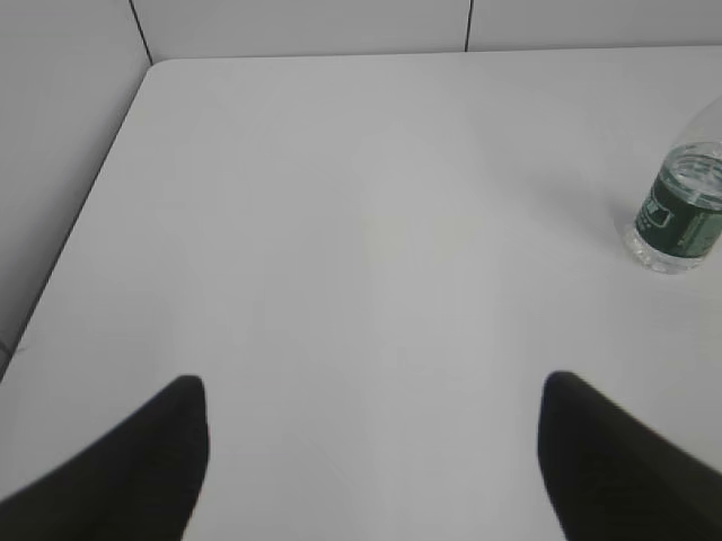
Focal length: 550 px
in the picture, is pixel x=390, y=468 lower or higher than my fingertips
lower
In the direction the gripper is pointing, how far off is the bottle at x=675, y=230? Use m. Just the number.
0.303
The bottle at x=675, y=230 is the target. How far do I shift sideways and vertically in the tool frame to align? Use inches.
right by 9.1; down by 2.3
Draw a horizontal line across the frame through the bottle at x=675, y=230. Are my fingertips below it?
yes
